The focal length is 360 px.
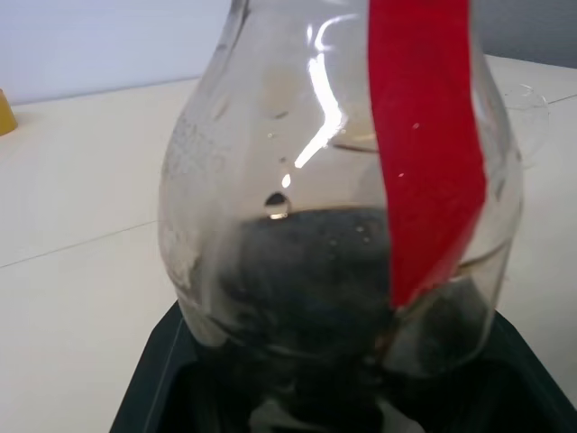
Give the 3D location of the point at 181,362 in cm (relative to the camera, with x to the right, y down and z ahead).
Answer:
(-1.9, 2.6, 6.3)

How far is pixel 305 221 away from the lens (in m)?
0.19

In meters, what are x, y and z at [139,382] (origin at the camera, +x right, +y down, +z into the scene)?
(-0.026, 0.029, 0.062)

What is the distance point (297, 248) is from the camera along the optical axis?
17.6cm

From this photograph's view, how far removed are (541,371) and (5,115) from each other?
57.3 centimetres

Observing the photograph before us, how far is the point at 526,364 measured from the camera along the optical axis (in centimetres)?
6.7

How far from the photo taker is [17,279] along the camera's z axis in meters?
0.22

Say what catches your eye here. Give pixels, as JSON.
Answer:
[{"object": "bottle", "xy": [343, 181]}]

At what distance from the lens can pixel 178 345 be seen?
0.217 feet

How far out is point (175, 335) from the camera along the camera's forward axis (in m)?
0.07

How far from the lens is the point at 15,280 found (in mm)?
223

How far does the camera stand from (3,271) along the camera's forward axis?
23.1 centimetres
